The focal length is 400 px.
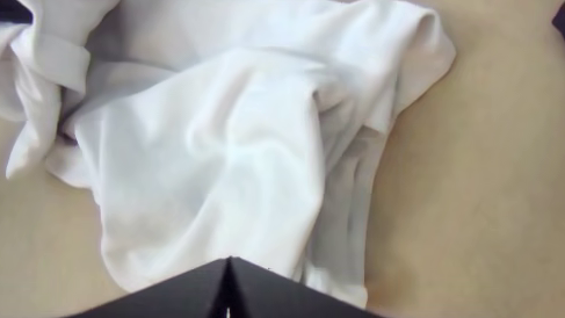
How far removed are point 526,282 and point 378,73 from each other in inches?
5.61

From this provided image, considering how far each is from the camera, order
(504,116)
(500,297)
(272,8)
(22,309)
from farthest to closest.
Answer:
1. (22,309)
2. (272,8)
3. (504,116)
4. (500,297)

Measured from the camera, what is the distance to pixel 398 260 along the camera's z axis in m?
0.216

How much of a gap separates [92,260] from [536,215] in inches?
12.81

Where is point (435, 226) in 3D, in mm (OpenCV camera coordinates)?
(88, 38, 213)

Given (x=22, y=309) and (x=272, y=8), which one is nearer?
(x=272, y=8)

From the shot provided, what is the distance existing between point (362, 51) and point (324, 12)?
3.6cm

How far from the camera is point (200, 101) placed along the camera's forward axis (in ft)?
0.750

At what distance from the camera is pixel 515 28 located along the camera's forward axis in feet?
0.718

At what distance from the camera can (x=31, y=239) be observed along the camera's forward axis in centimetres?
33.6

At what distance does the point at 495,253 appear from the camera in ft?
0.642

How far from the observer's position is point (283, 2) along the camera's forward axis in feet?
0.805

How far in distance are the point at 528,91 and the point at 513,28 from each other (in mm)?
44

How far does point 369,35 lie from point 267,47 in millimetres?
62

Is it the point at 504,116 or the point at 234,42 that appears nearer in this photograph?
the point at 504,116

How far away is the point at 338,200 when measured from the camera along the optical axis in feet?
0.774

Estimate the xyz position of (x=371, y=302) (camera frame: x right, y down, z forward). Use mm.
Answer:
(53, 81, 215)

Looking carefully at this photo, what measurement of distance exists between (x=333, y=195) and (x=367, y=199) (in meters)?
0.020

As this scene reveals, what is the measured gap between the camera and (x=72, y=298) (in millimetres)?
297

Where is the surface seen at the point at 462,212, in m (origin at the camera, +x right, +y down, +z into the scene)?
(0.103, 0.030, 0.209)

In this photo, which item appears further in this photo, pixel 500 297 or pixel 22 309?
pixel 22 309

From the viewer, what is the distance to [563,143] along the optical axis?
0.634 feet

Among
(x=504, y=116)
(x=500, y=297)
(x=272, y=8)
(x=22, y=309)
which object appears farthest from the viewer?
(x=22, y=309)
